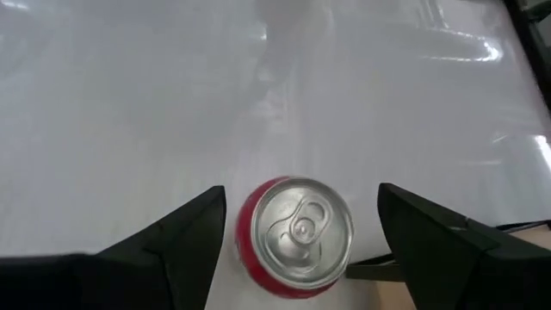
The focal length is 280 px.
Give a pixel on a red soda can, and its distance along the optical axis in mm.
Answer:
(294, 234), 139 mm

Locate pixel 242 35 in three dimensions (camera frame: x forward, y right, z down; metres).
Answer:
(0.343, -0.037, -0.145)

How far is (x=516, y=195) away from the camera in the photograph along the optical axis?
0.341 metres

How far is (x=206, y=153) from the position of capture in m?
0.278

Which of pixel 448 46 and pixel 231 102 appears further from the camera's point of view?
pixel 448 46

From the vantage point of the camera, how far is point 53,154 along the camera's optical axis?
247mm

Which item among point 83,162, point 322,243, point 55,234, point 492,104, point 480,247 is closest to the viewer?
point 480,247

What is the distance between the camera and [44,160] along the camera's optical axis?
9.60 inches

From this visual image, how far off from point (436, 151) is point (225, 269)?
28.1 cm

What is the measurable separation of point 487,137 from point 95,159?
1.514ft

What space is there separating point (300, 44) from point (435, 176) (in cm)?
23.0

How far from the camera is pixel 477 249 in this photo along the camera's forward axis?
0.209 ft

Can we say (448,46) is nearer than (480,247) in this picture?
No

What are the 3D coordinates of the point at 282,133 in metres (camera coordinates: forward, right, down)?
(0.304, 0.011, -0.022)

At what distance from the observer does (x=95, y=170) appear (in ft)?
0.821

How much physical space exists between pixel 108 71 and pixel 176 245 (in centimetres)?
29.1

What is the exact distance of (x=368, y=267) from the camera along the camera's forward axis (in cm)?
23.5

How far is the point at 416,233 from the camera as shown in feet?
0.274
